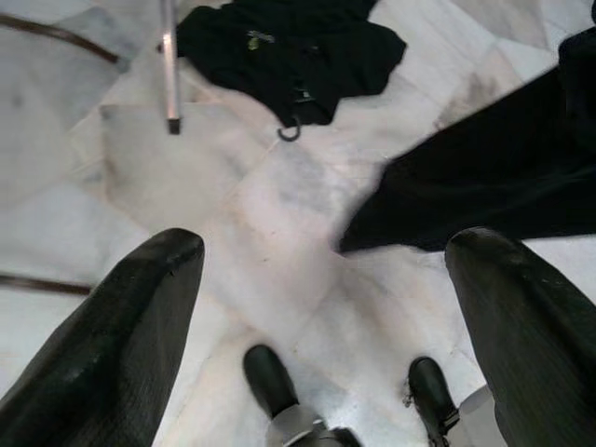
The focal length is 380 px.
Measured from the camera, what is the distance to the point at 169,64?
67.8 cm

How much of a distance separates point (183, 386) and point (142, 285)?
64.1 centimetres

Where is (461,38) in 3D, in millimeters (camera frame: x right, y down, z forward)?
(400, -462, 942)

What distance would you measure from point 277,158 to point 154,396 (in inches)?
28.28

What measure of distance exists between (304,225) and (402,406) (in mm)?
376

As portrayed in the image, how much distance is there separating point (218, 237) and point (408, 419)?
47.8 cm

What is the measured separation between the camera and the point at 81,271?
64.7 centimetres

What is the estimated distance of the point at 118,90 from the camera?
2.467 feet

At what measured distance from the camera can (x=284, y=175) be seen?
0.764 metres

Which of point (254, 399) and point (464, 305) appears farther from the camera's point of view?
point (254, 399)

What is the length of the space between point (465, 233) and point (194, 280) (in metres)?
0.070

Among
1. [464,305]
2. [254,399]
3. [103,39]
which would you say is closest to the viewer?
[464,305]

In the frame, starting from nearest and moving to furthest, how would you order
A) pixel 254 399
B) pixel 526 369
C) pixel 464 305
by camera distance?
pixel 526 369, pixel 464 305, pixel 254 399

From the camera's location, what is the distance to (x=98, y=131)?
722 mm

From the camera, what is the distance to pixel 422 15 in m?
0.936

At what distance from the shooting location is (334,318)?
2.310 ft

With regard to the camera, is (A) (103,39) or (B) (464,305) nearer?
(B) (464,305)

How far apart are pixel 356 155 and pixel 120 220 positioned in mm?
482

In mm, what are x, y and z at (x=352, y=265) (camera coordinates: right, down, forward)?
(99, 84, 739)

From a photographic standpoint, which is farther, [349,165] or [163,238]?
[349,165]

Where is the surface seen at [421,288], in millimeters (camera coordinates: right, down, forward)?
(239, 130, 752)

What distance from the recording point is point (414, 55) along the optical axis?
0.904 meters

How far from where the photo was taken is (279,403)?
1.916 feet
